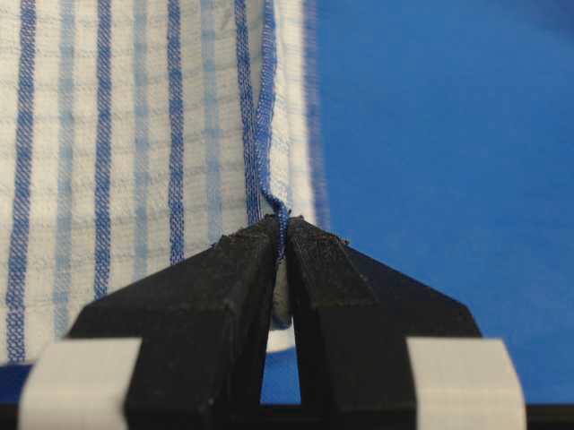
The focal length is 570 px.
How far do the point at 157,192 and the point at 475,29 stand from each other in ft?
0.54

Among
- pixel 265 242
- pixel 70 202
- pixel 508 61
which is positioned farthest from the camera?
pixel 508 61

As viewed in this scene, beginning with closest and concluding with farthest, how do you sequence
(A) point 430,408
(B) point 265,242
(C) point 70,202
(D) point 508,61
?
(A) point 430,408 → (B) point 265,242 → (C) point 70,202 → (D) point 508,61

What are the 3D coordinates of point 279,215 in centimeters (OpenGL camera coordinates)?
(0.1, -0.1, -14.6)

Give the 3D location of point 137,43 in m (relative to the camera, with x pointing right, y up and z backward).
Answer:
(-0.051, 0.062, -0.209)

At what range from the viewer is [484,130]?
0.24 meters

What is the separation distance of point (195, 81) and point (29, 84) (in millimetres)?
56

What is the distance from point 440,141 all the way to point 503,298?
0.220 ft

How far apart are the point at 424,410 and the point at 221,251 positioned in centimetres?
5.8

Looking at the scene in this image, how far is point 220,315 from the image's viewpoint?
0.261ft

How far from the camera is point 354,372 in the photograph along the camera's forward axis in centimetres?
7.0

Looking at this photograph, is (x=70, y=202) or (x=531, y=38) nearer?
(x=70, y=202)

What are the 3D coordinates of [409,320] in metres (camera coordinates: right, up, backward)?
(0.018, -0.015, -0.079)

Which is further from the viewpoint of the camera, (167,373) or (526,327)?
(526,327)

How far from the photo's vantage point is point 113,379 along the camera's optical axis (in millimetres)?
67

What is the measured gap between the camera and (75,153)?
7.51 inches

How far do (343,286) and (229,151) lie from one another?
0.360ft

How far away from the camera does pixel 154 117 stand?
0.20 metres

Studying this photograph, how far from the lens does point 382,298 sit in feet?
0.29

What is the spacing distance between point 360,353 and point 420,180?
16.1 centimetres

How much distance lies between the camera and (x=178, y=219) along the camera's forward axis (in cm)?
18.8

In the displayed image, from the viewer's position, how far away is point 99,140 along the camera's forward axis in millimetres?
194

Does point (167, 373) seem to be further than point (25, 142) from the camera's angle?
No
